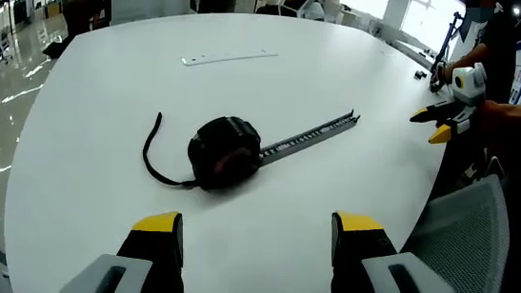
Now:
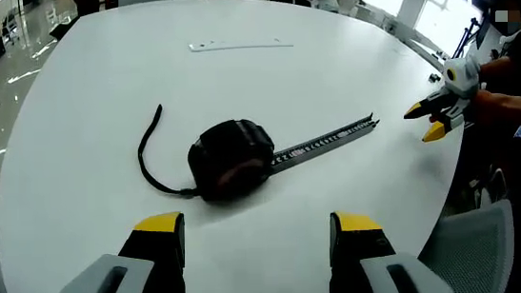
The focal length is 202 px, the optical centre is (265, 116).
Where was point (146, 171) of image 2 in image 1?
[150, 167]
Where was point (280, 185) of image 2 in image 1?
[269, 176]
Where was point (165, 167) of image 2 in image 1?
[167, 162]
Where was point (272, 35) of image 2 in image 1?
[258, 46]
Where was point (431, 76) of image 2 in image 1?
[417, 73]
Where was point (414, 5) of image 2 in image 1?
[399, 6]
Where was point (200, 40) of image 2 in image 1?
[192, 55]
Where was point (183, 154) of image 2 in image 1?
[183, 148]
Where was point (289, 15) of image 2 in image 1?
[275, 27]
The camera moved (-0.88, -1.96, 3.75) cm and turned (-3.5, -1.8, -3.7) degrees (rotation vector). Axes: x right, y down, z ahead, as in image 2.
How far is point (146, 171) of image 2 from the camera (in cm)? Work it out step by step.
Match in image 1: (150, 167)
Lens distortion: too large to triangulate
Depth by eye ~ 20.3 cm
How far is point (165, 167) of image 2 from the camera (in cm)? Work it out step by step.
Match in image 1: (167, 162)
Lens distortion: too large to triangulate
Depth by eye ~ 22.0 cm
